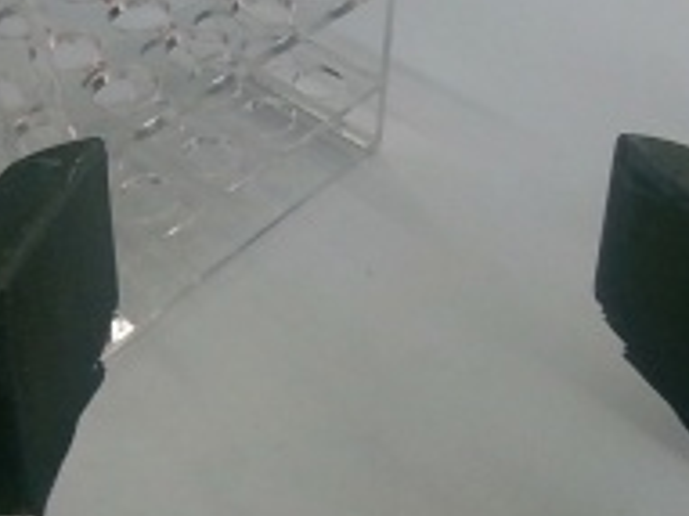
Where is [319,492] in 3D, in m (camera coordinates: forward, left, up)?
(0.196, 0.006, -0.057)

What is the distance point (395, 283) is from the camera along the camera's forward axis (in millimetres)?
240

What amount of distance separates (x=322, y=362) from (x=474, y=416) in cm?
4.3

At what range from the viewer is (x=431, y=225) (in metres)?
0.256

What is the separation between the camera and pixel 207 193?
0.742ft

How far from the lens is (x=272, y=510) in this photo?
19.3 cm

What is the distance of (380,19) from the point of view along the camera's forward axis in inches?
13.17

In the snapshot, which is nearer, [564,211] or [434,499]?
[434,499]

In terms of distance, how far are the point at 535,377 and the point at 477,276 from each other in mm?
37

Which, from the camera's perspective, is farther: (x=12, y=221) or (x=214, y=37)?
(x=214, y=37)

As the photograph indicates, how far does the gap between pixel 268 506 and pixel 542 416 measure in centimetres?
7.5

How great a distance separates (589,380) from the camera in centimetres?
22.0

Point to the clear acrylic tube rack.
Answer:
(131, 55)

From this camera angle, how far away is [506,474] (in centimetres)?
20.1

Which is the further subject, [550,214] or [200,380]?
[550,214]

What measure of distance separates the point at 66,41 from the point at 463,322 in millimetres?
135

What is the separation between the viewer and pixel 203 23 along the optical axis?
0.208 metres

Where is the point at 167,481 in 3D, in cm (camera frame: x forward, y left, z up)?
(19.6, 4.4, -5.5)
